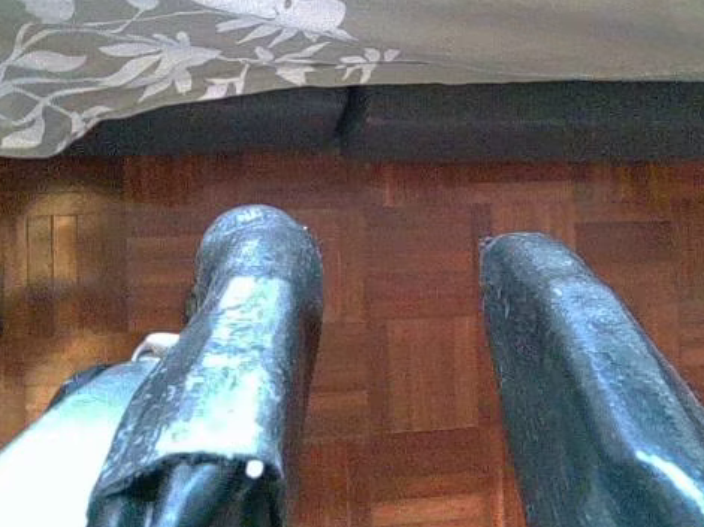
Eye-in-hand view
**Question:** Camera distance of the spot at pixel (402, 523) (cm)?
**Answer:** 74.7 cm

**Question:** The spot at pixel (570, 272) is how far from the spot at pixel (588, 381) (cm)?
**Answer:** 2.2 cm

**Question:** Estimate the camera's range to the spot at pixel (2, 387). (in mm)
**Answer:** 667 mm

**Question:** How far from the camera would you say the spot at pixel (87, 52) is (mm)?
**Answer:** 336 mm

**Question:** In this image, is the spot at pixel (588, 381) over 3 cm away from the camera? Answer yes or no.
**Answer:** Yes

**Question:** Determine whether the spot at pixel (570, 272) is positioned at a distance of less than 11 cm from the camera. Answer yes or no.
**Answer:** Yes

